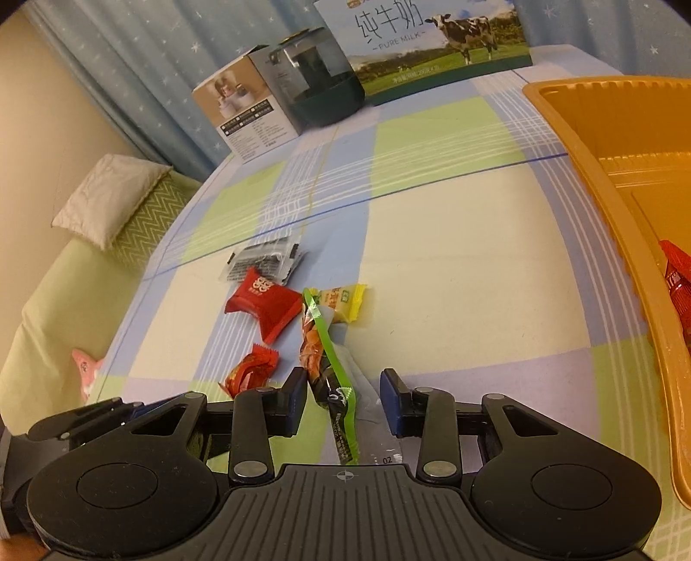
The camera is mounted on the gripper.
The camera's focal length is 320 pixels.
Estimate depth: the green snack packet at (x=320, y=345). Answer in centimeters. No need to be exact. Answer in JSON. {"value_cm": 15}
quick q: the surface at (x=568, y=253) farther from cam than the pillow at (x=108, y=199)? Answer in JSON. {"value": false}
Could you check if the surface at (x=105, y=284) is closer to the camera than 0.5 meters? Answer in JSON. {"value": false}
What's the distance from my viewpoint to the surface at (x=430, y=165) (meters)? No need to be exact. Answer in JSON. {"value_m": 0.28}
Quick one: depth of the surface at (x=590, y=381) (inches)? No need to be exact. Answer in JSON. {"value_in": 5}
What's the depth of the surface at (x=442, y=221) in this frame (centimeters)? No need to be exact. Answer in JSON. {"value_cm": 23}
